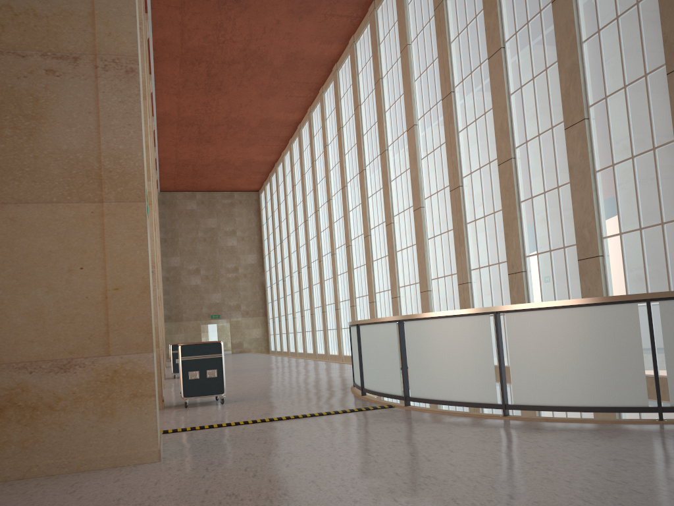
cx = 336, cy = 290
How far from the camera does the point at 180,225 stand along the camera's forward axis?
60.9 m

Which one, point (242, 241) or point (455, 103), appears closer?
point (455, 103)

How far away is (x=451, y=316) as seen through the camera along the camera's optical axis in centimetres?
1002

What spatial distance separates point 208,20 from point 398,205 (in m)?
13.3

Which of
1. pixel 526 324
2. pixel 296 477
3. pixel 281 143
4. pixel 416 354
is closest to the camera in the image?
pixel 296 477

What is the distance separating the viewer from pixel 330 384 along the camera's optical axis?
56.8ft

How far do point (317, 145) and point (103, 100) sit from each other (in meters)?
32.8

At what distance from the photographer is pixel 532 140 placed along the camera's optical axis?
17.0 m

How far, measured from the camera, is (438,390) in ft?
34.0

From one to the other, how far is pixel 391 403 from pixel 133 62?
7.65 meters

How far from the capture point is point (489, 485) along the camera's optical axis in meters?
5.50

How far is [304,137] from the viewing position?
43356mm

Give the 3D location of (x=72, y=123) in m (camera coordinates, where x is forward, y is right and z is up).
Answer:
(7.88, -3.58, 2.27)

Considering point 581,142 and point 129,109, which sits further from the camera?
point 581,142

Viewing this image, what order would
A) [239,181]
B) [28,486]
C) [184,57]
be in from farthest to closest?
1. [239,181]
2. [184,57]
3. [28,486]

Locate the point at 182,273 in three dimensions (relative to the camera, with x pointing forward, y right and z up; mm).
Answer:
(60569, -16051, 1884)

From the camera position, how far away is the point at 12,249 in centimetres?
754

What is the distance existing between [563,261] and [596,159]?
9.40 ft

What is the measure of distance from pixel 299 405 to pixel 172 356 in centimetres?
1440

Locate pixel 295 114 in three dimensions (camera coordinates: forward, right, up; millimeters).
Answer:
(42005, -3014, 12746)

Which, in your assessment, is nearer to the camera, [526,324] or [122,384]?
[122,384]

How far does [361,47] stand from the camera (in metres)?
30.5

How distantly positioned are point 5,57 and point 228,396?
10171mm
